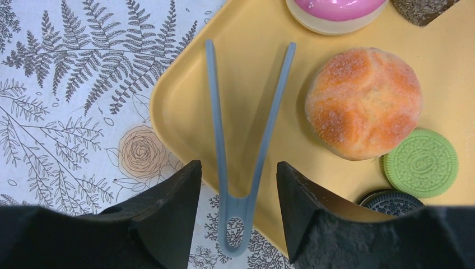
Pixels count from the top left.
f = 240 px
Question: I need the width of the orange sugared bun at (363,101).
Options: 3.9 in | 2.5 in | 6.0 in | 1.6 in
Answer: 2.5 in

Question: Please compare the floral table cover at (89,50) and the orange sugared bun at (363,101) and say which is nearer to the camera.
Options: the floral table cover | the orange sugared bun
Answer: the orange sugared bun

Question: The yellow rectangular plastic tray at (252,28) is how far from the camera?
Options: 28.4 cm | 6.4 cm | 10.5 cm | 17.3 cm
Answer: 17.3 cm

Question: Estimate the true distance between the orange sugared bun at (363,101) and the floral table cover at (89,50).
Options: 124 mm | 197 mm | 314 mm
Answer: 197 mm

